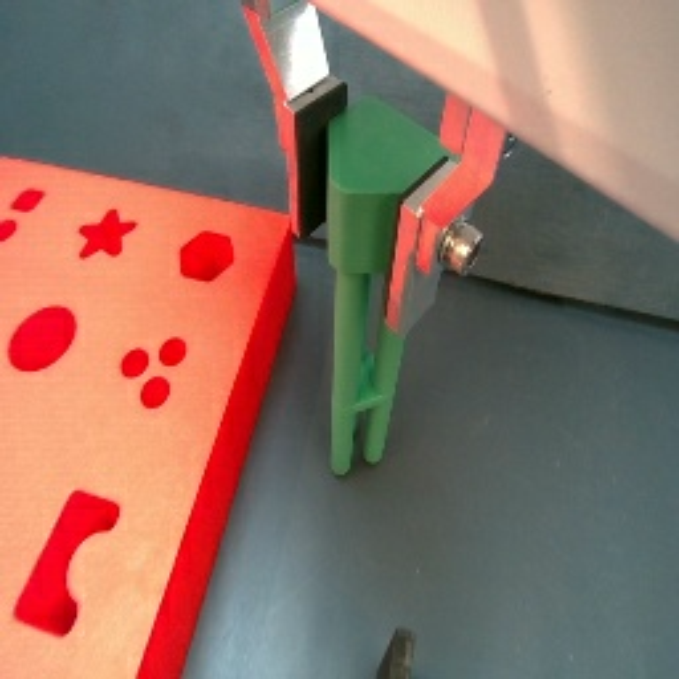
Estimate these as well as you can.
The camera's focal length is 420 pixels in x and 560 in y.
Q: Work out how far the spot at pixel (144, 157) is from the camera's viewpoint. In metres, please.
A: About 0.348 m.
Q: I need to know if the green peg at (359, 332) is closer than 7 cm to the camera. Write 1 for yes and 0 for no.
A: 0
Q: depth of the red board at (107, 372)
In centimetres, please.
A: Close to 21.8 cm.
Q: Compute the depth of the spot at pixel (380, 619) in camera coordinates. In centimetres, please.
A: I'd estimate 21.0 cm.
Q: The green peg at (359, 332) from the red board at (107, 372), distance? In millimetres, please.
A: About 140 mm.
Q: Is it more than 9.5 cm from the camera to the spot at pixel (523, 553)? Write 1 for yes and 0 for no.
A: 1
